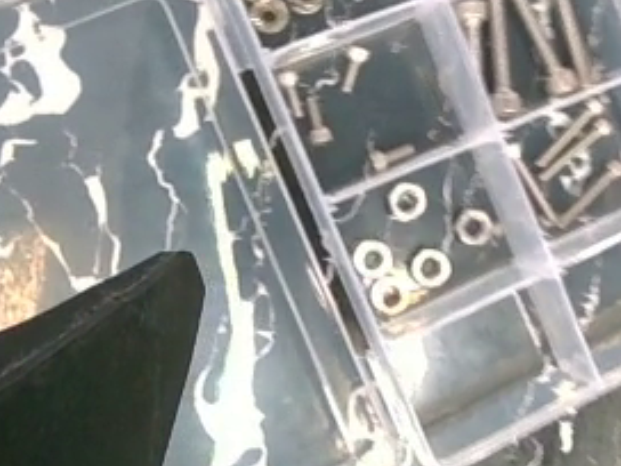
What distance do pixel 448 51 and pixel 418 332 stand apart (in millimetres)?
98

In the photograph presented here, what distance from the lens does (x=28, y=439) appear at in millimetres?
99

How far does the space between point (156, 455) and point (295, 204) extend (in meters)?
0.20

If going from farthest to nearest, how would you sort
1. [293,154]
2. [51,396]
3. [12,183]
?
[12,183], [293,154], [51,396]

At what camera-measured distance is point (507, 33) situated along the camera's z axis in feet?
1.09

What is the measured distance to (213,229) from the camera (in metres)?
0.33

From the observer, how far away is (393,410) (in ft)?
0.99

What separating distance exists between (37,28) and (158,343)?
213 mm

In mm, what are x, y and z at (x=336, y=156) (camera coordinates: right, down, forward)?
(10, -28, 329)

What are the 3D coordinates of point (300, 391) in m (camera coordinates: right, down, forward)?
(-0.002, 0.057, 0.333)

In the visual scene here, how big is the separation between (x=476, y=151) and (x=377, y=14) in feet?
0.22

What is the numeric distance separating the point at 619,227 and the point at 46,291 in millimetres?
204

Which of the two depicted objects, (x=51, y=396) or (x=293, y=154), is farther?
(x=293, y=154)

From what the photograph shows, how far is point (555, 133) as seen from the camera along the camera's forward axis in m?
0.34

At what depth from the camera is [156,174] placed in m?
0.33

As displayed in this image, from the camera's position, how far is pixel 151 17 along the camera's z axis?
0.32 m

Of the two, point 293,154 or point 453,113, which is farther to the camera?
point 453,113

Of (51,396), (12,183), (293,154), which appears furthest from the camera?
(12,183)

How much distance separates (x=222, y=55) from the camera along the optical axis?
0.33 meters

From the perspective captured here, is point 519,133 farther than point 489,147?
Yes

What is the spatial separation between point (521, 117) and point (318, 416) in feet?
0.44

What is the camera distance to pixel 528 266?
31.3 centimetres

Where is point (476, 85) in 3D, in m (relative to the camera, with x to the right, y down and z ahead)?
(0.056, -0.050, 0.295)
